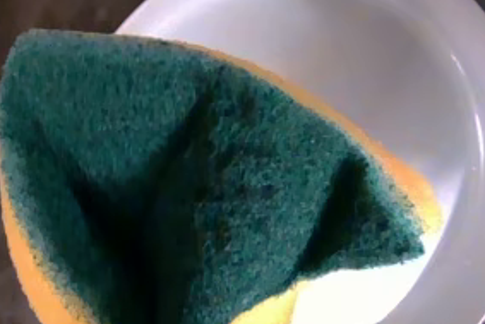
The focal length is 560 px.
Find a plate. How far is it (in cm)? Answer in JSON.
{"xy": [323, 4], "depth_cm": 21.1}
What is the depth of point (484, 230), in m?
0.240
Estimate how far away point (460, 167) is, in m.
0.235
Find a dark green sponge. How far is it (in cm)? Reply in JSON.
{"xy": [197, 196], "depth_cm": 8.5}
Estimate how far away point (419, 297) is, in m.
0.240
